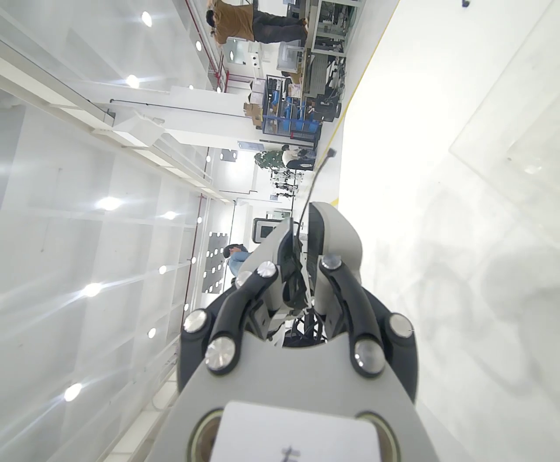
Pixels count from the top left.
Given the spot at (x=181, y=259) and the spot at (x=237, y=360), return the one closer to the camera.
the spot at (x=237, y=360)
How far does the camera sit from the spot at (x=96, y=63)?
3.44 m
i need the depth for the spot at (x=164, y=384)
5.02 m
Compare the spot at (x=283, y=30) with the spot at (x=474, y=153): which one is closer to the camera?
the spot at (x=474, y=153)
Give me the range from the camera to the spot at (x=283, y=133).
4.73 m
